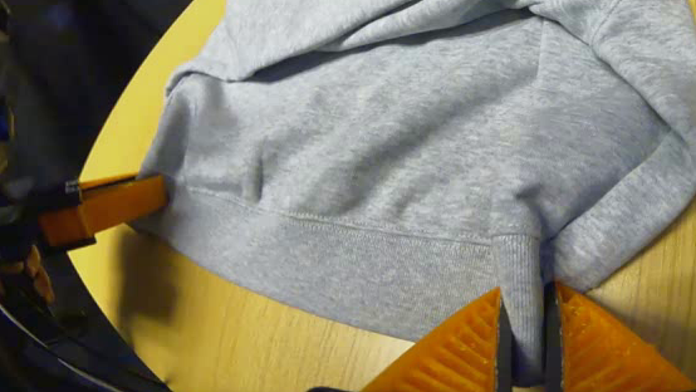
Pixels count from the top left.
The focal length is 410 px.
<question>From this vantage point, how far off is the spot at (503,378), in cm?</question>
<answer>That's 8.6 cm.</answer>
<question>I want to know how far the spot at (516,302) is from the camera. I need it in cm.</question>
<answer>That's 11.3 cm.</answer>
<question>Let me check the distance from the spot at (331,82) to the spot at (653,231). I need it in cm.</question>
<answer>roughly 19.2 cm</answer>
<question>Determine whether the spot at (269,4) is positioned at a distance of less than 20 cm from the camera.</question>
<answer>nope</answer>
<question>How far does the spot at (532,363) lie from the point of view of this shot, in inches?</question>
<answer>Approximately 3.9 in.</answer>
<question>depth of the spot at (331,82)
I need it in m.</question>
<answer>Estimated at 0.232 m.</answer>
